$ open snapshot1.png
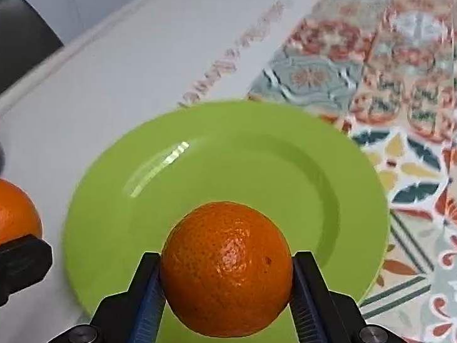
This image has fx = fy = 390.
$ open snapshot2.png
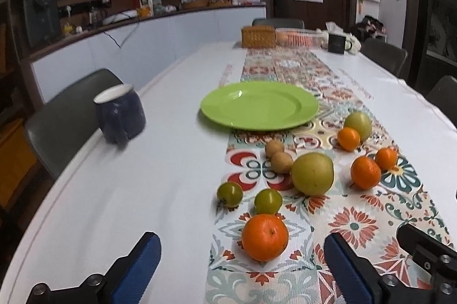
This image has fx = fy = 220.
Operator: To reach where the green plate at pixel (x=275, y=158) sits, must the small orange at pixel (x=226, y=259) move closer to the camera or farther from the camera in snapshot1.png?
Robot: farther
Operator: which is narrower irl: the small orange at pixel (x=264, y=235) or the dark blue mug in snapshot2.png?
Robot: the small orange
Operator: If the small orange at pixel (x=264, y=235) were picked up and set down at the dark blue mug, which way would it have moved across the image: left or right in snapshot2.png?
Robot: left
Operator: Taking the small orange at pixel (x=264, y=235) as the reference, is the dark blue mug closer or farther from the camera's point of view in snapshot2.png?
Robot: farther
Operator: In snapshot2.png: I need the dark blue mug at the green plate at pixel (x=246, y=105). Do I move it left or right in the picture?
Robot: right
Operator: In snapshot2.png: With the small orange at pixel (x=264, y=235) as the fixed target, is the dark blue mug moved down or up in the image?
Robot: down
